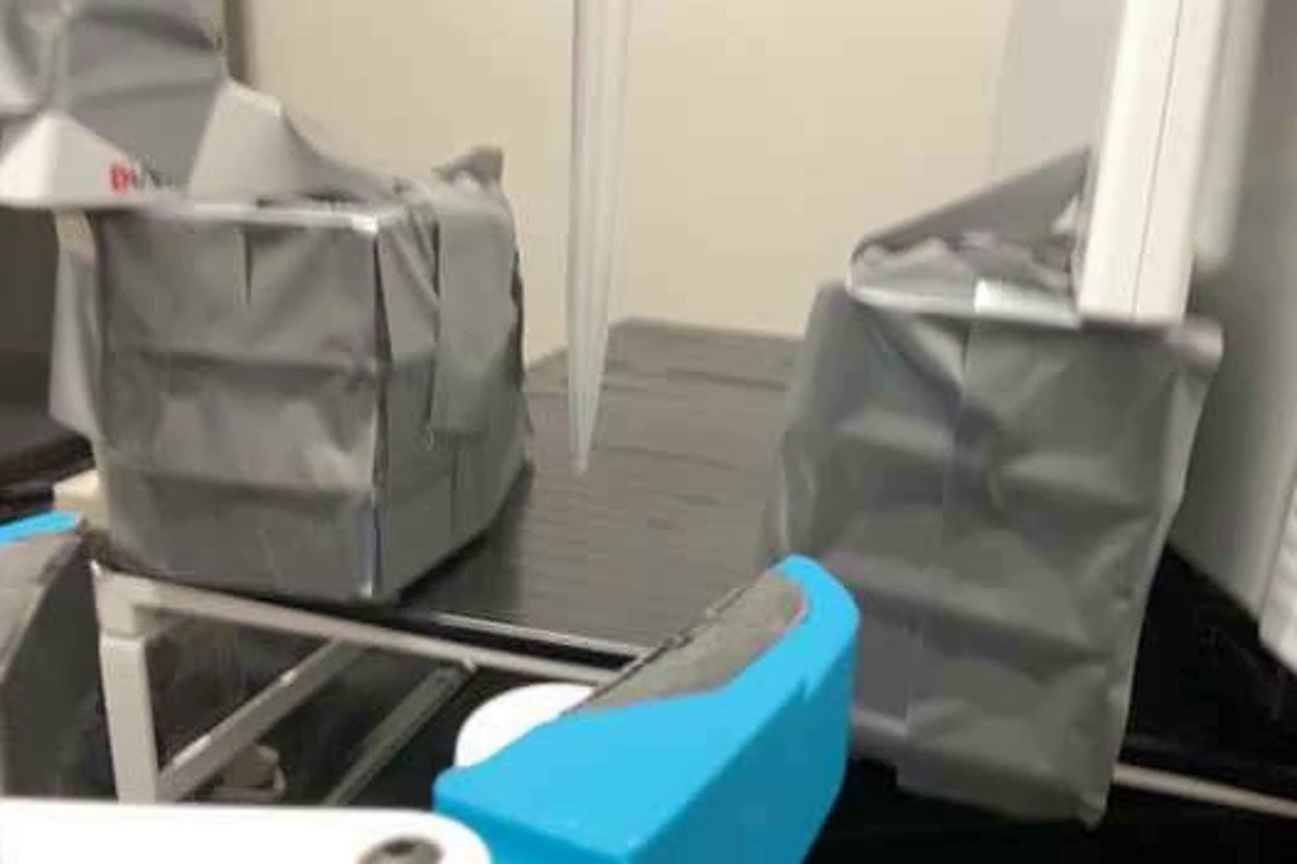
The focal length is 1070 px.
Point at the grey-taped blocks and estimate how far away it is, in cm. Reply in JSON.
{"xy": [993, 547], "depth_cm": 23.9}
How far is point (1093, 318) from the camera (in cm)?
21.4
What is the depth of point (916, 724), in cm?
25.8
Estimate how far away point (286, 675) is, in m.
0.435
